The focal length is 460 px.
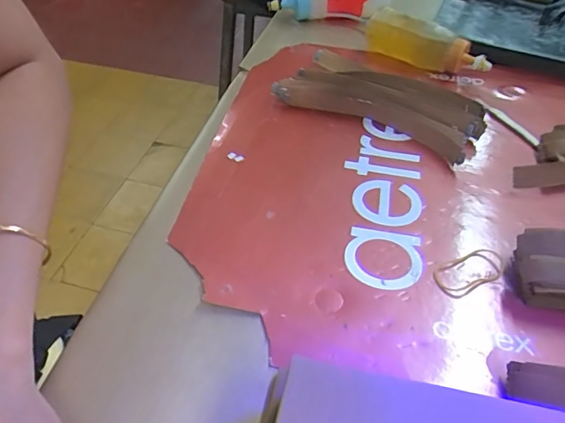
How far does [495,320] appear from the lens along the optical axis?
0.300m

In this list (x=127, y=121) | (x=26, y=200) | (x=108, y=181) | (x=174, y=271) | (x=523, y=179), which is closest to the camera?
(x=26, y=200)

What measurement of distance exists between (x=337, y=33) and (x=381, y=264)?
0.381 metres

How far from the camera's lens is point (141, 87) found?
1.684 metres

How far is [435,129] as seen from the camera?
1.356 ft

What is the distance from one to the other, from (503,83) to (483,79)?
2.1 centimetres

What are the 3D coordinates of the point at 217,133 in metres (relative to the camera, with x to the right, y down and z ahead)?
(-0.060, -0.072, 0.423)

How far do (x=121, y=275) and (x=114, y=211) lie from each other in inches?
43.35

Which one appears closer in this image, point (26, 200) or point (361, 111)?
point (26, 200)

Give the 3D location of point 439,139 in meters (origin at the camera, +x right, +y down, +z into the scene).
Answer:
(0.142, -0.065, 0.411)

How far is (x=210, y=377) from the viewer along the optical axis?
0.269 m

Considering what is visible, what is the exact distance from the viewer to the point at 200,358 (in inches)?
10.88

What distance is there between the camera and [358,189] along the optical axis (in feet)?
1.247

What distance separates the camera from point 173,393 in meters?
0.261

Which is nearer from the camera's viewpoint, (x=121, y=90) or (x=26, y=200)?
(x=26, y=200)

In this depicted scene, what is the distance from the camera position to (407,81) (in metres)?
0.453

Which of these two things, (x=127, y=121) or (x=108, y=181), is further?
(x=127, y=121)

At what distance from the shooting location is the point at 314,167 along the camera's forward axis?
39.7 centimetres

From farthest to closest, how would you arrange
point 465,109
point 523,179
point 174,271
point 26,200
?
point 465,109
point 523,179
point 174,271
point 26,200

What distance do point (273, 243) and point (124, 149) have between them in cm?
129.7

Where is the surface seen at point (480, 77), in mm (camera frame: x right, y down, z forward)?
(224, -152, 516)

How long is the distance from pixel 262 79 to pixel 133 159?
1107 mm

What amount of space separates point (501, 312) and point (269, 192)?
0.193 meters
